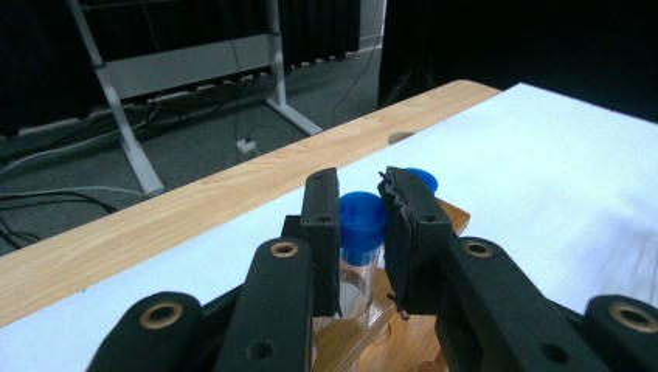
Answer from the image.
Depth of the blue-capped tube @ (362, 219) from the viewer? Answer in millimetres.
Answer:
approx. 89 millimetres
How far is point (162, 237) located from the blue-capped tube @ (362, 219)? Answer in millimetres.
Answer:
approx. 251 millimetres
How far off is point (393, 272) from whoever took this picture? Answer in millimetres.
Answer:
approx. 87 millimetres
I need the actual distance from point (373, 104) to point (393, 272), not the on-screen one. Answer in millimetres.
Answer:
approx. 1848 millimetres
